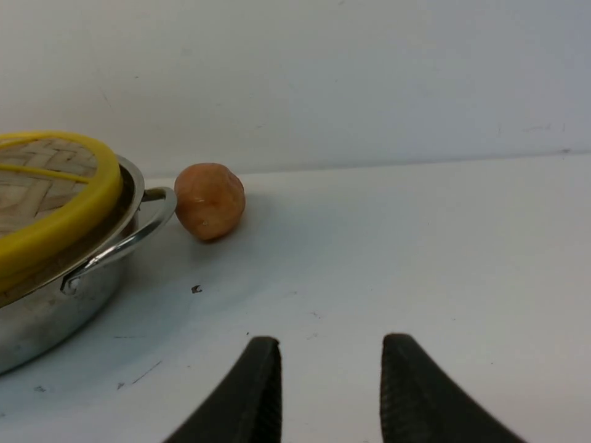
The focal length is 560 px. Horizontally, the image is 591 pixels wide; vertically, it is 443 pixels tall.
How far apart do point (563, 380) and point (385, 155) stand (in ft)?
1.03

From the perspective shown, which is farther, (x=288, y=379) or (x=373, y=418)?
(x=288, y=379)

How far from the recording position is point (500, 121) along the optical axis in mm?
547

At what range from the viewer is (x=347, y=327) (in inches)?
15.10

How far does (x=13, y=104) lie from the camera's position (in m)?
0.60

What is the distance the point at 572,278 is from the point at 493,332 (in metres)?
0.08

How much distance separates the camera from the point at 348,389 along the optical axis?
338 millimetres

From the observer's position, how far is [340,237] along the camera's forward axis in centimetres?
47.8

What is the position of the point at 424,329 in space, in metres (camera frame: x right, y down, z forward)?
(0.087, 0.073, 0.372)

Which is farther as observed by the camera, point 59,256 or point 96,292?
point 96,292

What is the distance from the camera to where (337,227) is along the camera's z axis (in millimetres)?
492

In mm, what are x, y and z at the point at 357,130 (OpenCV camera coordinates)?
(63, -93, 572)

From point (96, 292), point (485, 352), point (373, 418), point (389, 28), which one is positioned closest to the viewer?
point (373, 418)

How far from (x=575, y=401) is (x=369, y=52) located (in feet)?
1.15

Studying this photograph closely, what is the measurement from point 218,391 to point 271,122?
0.50 m

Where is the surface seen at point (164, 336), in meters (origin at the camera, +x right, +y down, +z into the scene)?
(-0.094, 0.082, 0.402)

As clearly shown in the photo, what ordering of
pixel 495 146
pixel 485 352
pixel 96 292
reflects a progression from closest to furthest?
pixel 485 352, pixel 96 292, pixel 495 146

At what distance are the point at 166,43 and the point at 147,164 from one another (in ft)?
0.46

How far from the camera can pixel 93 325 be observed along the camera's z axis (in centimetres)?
42.4

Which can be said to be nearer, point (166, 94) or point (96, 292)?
point (96, 292)

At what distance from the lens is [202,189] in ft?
1.53

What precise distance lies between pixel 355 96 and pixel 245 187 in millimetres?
145

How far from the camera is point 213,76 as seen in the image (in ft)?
1.83
